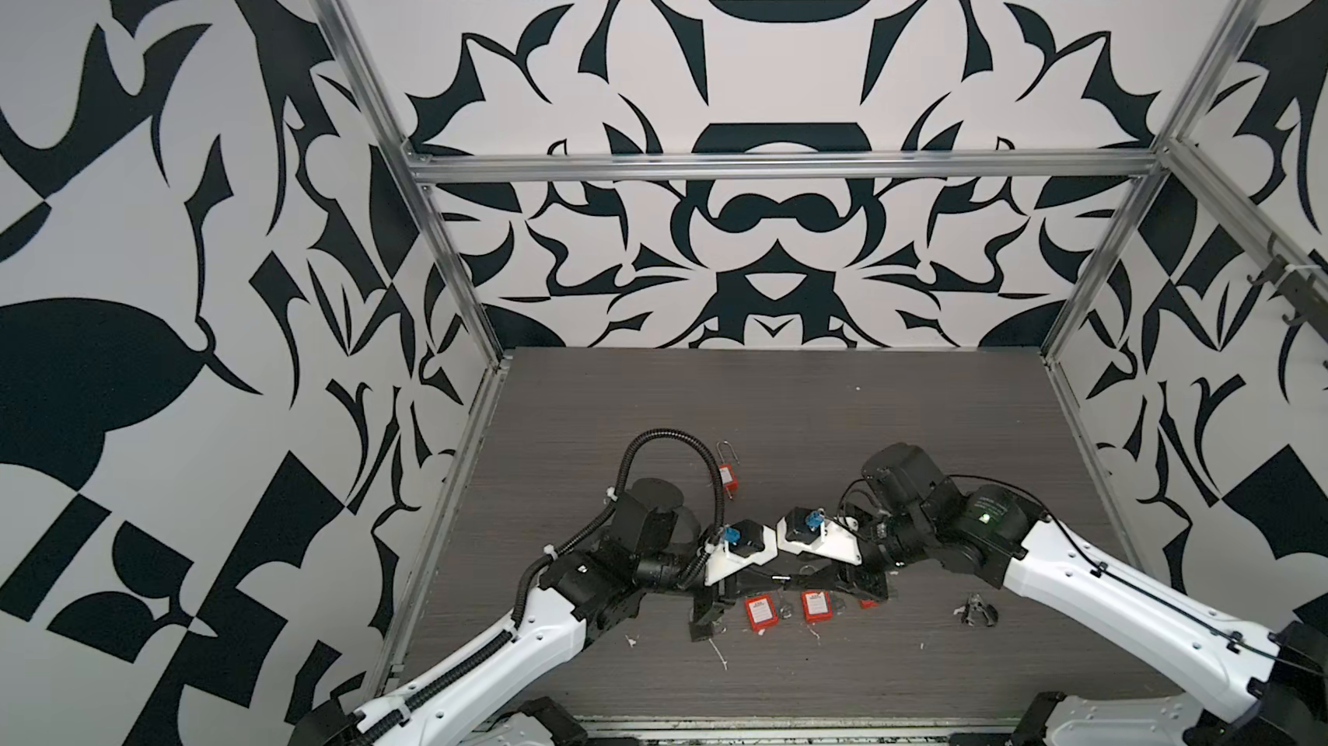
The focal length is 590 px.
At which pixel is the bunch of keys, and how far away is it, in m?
(974, 606), 0.885 m
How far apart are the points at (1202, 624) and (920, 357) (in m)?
0.858
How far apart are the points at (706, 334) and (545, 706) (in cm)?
78.1
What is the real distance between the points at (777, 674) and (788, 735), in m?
0.077
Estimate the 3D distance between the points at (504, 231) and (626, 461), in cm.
68.4
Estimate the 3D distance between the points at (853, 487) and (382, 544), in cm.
75.2
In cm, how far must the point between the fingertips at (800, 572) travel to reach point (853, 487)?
15.2
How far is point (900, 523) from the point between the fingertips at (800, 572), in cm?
16.5
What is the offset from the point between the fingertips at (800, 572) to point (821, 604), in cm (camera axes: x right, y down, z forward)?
4.4, 8.9, 15.2
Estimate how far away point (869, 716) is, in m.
0.803
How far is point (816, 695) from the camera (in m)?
0.815
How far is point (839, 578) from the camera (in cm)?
64.2
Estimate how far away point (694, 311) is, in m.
1.223
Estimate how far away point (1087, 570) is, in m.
0.486
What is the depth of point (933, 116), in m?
0.921
